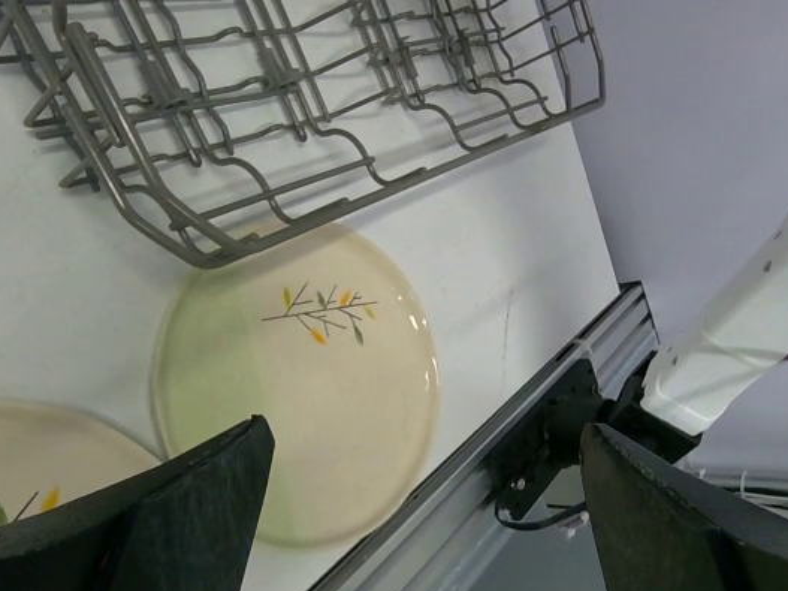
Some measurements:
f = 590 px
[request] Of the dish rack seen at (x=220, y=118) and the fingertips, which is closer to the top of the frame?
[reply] The dish rack seen at (x=220, y=118).
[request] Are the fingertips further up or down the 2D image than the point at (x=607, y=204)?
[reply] Down.
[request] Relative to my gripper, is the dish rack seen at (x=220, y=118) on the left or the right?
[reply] Left.
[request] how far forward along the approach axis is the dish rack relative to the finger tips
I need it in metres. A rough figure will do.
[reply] 0.24 m.
